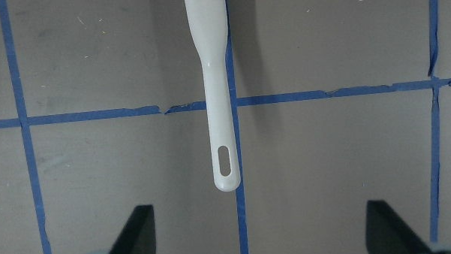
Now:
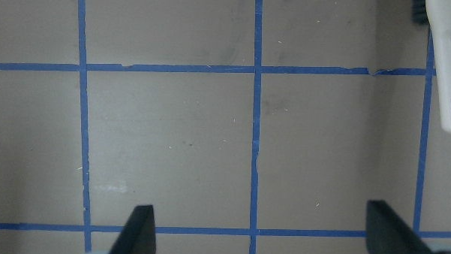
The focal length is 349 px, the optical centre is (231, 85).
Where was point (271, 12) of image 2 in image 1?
[26, 51]
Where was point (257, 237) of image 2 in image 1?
out of view
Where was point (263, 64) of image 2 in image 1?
[28, 114]
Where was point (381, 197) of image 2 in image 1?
[199, 251]
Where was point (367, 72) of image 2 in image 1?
[158, 111]
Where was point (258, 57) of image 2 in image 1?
[21, 107]
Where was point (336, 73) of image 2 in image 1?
[120, 116]
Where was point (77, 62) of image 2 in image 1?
out of view
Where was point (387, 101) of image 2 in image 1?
[188, 143]
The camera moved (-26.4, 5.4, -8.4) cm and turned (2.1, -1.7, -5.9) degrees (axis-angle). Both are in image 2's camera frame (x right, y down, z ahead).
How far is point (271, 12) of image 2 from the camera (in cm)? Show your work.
Same point in image 1: (26, 51)
Lens distortion: small
Corrected for the turn = (26, 51) rotated by (-2.1, 1.7, 5.9) degrees = (44, 44)
Shift in x = 44 - 271 = -227 px
Pixels from centre = 44 - 231 = -187 px
Depth = (focal length · move right - pixels from centre · move ahead) / shift = (349 · (-26.4) - (-187) · (-8.4)) / (-227) = (-9213.6 - 1570.8) / (-227) = -10784.4 / (-227) = 47.5 cm
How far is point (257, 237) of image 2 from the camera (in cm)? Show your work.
Same point in image 1: out of view, so can't triangulate
Estimated depth ≈ 51.4 cm
